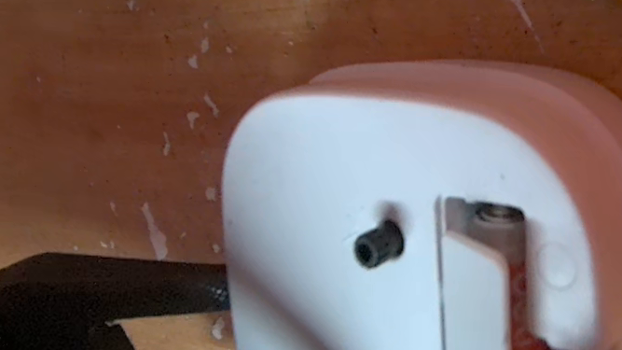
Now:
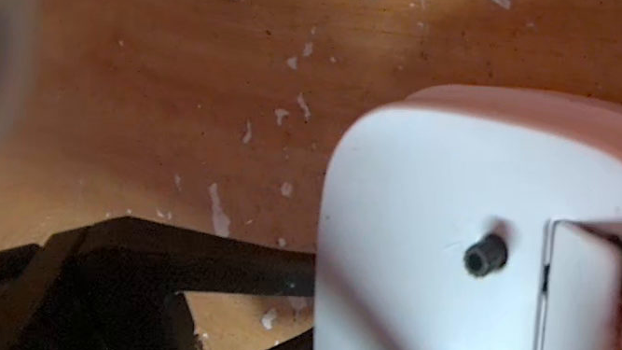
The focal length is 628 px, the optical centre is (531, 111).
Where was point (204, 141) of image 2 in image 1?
[129, 161]
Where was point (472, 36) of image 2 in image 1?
out of view
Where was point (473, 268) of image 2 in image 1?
moved
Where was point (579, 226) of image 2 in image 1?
moved
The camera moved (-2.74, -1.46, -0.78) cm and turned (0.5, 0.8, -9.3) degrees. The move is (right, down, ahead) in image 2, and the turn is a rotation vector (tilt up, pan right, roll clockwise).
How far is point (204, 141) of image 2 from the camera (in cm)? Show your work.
Same point in image 1: (129, 161)
Lens distortion: small
With the camera's turn undone = (129, 161) rotated by (-0.5, -0.8, 9.3) degrees = (113, 100)
Disparity in x = 113 - 204 = -91 px
Pixels from centre = 113 - 531 = -418 px
Depth = (focal length · move right - pixels from centre · move ahead) / disparity = (628 · (-2.74) - (-418) · (-0.78)) / (-91) = (-1720.72 - 326.04) / (-91) = -2046.76 / (-91) = 22.5 cm
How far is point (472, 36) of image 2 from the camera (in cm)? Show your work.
Same point in image 1: out of view, so can't triangulate
Estimated depth ≈ 16.6 cm
